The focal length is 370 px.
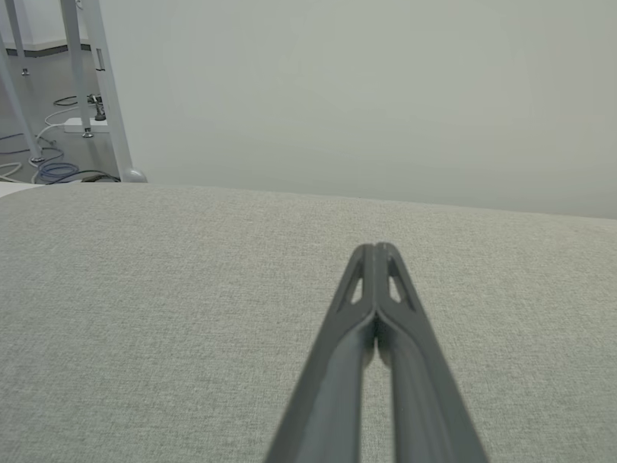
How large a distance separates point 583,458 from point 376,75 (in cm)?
55.4

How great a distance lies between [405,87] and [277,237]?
37.7cm

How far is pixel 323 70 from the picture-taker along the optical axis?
59.7 cm

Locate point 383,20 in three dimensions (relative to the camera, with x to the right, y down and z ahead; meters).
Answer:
(0.111, -0.318, 0.542)

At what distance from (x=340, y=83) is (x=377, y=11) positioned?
0.12m

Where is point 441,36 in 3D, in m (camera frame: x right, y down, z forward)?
(0.202, -0.299, 0.539)

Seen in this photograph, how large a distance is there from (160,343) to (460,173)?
0.57 m

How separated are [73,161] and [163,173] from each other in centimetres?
81.1

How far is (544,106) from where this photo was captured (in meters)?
0.57

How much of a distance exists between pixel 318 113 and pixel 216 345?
477 millimetres

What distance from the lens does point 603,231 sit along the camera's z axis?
424 millimetres

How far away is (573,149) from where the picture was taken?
59.8cm

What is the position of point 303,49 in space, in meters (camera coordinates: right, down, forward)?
(-0.007, -0.286, 0.584)

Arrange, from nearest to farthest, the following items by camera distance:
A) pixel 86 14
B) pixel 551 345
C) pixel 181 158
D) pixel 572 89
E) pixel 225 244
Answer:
pixel 551 345
pixel 225 244
pixel 572 89
pixel 86 14
pixel 181 158

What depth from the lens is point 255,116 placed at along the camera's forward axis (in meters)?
0.66

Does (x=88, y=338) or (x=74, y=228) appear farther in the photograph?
(x=74, y=228)

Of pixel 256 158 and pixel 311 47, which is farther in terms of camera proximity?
pixel 256 158

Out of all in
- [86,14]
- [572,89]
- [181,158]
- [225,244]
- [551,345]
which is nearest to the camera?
[551,345]

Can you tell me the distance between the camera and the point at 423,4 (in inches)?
20.53

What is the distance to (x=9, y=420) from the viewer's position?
22.0 cm

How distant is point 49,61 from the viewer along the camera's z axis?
2.44m

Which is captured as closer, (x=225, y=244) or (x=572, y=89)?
(x=225, y=244)

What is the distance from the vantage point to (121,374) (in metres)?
0.24
